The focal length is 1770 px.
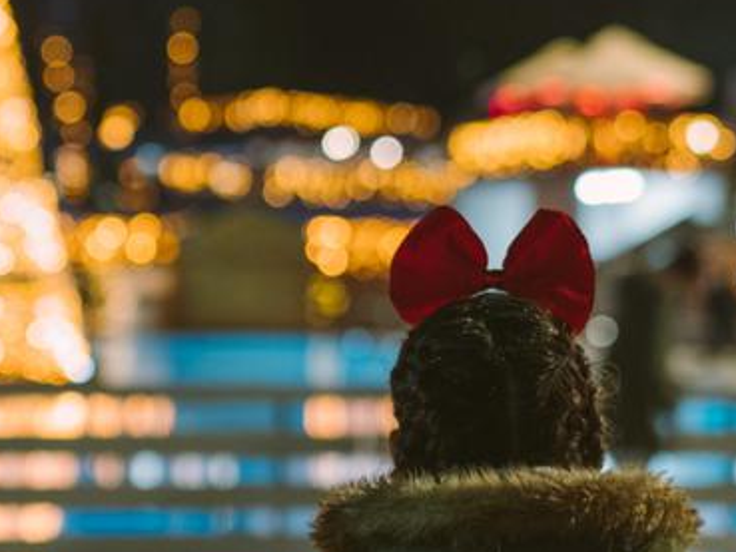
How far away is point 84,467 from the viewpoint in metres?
12.6

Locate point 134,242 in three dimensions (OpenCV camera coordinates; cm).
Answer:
(-478, -69, 3604)

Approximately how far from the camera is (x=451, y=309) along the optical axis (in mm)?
2001

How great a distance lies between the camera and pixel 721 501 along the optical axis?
8745 mm

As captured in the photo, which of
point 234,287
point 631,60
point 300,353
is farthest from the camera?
point 631,60

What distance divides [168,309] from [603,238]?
1000 cm

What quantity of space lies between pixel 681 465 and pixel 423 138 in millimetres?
42616

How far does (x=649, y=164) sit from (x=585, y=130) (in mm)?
1707

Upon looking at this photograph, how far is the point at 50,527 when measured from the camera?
9775 mm

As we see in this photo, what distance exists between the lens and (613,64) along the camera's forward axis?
128 feet

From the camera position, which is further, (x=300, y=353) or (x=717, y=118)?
(x=717, y=118)

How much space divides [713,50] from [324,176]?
10447 millimetres

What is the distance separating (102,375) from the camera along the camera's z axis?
20127 millimetres

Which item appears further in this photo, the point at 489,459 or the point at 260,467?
the point at 260,467

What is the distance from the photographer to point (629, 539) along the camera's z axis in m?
1.85

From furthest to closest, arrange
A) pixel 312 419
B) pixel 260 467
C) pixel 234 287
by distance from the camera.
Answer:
pixel 234 287, pixel 312 419, pixel 260 467

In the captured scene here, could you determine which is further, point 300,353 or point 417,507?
point 300,353

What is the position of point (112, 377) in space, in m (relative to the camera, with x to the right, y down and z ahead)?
(-2.89, 1.15, 19.93)

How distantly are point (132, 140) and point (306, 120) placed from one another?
985cm

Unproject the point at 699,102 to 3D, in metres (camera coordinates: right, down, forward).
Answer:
(7.54, -3.96, 40.72)

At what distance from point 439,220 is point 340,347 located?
26633 mm

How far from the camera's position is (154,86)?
40886 mm

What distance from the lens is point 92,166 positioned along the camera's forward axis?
39.0 meters
